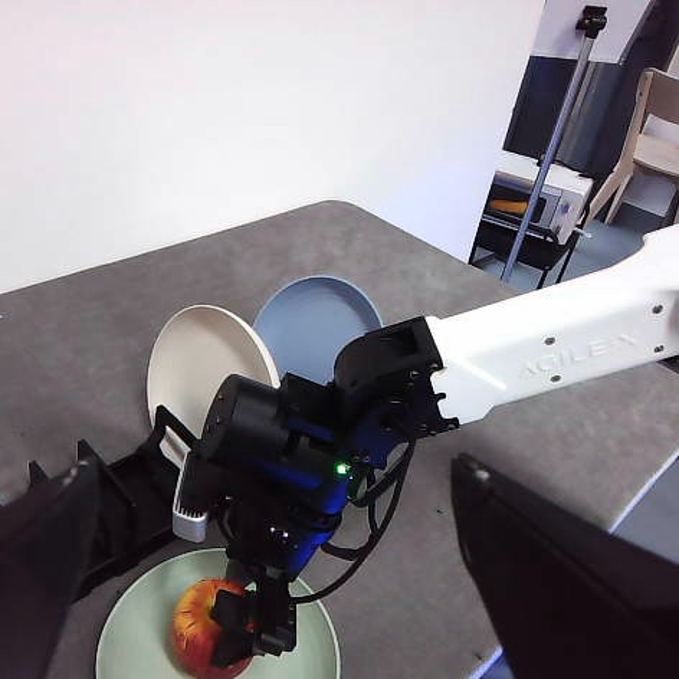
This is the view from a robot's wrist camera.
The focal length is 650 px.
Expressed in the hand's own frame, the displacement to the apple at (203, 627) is 2 inches left, 12 inches down and 11 inches forward.
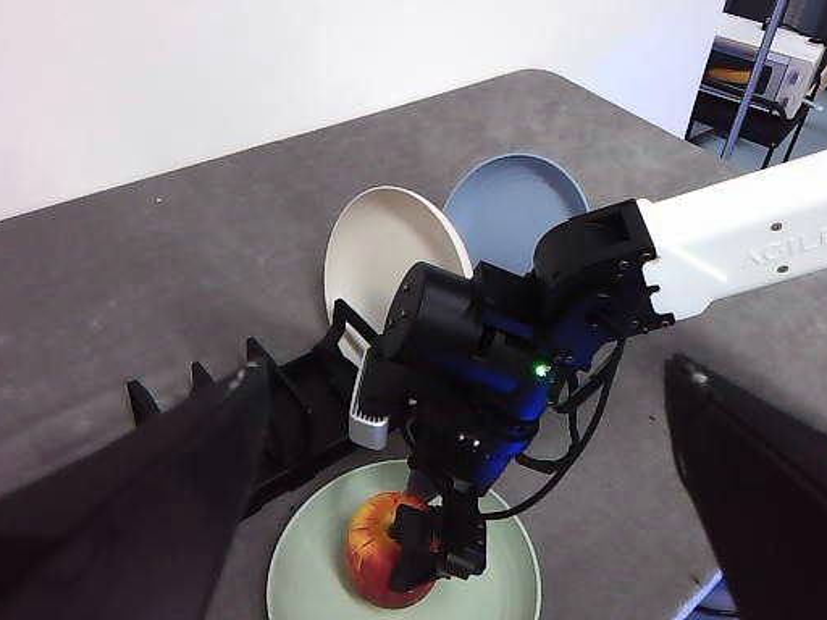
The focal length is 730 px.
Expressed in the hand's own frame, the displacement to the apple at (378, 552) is 2 inches left, 12 inches down and 11 inches forward.
